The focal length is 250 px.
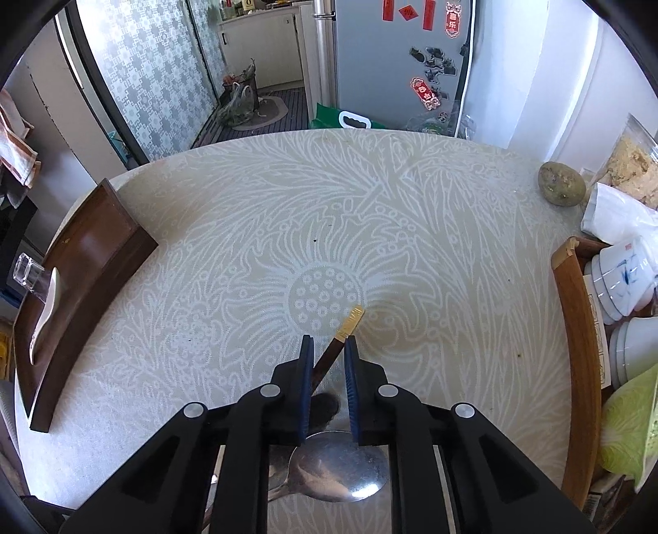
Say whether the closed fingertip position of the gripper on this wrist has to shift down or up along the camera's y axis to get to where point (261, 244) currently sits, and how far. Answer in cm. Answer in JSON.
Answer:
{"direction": "up", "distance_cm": 6.0}

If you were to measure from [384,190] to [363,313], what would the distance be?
0.105 m

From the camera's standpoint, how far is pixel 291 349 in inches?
5.45

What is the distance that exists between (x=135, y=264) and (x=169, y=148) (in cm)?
101.9

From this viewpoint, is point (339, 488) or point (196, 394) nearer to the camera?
point (339, 488)

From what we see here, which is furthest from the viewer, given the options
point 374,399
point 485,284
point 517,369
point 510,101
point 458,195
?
point 510,101

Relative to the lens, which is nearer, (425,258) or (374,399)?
(374,399)

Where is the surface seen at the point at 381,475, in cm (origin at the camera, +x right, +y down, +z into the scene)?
(2.4, 9.0, 8.7)

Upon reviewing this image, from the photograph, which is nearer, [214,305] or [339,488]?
[339,488]

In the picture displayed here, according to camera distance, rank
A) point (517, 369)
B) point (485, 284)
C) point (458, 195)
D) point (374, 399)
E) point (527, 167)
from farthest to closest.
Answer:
1. point (527, 167)
2. point (458, 195)
3. point (485, 284)
4. point (517, 369)
5. point (374, 399)

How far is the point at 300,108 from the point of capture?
1.350 meters

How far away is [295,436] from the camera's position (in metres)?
0.063

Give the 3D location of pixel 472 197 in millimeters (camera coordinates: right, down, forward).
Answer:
(124, -68, 184)

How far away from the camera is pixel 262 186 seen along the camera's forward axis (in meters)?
0.202

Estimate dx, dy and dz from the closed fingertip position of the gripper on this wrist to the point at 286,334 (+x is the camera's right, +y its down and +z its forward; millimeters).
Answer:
(-25, -3, 14)

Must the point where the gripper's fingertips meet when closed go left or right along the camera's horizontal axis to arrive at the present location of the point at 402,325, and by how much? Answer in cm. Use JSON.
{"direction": "right", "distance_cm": 4.2}

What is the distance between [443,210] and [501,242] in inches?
2.15

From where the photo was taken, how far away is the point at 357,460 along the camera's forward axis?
90 millimetres

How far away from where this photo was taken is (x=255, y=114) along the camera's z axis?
4.475 ft

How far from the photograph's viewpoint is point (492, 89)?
0.419m

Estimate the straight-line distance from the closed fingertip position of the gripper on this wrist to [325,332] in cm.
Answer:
1.4

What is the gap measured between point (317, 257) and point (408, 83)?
0.673 m

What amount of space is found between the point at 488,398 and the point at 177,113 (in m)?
1.386

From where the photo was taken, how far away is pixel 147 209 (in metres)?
0.209

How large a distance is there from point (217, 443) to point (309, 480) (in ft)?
0.200

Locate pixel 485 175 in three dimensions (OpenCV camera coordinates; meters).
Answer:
(0.154, -0.099, 0.197)

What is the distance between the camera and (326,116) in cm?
61.8
